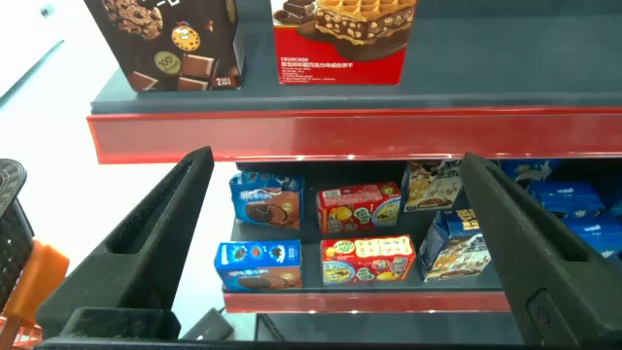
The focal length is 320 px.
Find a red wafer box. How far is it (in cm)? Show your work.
Pixel: (360, 259)
Edges: (322, 262), (414, 256)
Apparent span = √((414 − 322)² + (262 − 256)²) = 92 px
Actual span ≈ 13.4 cm
Depth = focal length × actual span ÷ apparent span = 320 × 13.4 ÷ 92 = 46.6 cm
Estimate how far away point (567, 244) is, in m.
0.084
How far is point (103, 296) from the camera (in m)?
0.066
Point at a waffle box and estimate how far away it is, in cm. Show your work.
Pixel: (342, 38)
Edges: (275, 42), (407, 42)
Apparent span = 407 − 275 = 132 px
Actual span ≈ 8.4 cm
Depth = focal length × actual span ÷ apparent span = 320 × 8.4 ÷ 132 = 20.4 cm
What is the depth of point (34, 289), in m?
0.278
